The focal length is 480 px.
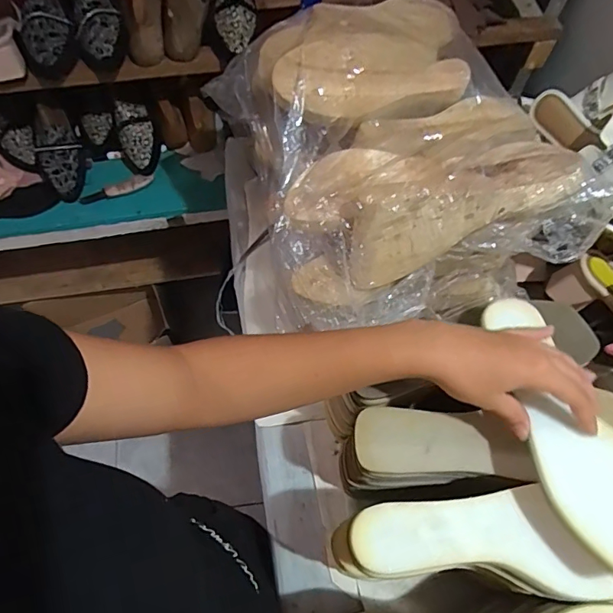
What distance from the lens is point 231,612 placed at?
1.328 ft

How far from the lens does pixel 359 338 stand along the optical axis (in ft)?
1.17

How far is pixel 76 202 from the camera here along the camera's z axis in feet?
3.13

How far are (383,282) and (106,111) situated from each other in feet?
2.63

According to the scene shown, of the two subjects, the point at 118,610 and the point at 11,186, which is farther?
the point at 11,186

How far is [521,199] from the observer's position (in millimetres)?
426

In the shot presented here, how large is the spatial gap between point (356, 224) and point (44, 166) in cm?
76.8

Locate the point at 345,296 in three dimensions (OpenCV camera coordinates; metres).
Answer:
(0.039, -0.008, 0.489)

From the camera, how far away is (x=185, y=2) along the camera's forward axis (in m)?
0.83

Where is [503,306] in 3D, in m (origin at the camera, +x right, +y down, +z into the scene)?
(0.177, 0.002, 0.439)

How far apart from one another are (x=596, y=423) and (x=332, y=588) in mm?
316

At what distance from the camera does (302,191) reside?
498 mm

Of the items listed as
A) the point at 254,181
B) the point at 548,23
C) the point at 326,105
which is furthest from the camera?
the point at 548,23

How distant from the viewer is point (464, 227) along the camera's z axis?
44.7cm

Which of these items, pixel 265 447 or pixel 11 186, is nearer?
pixel 265 447

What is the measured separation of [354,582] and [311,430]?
17.7cm

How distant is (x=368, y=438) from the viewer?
16.07 inches

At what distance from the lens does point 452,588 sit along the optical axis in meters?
0.48

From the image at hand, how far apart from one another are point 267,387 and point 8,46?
2.531 feet

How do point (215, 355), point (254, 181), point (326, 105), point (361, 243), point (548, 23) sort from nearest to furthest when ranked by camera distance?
1. point (215, 355)
2. point (361, 243)
3. point (326, 105)
4. point (254, 181)
5. point (548, 23)

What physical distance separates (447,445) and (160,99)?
889mm

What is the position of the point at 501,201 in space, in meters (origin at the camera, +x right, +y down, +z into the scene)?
(0.167, -0.088, 0.430)
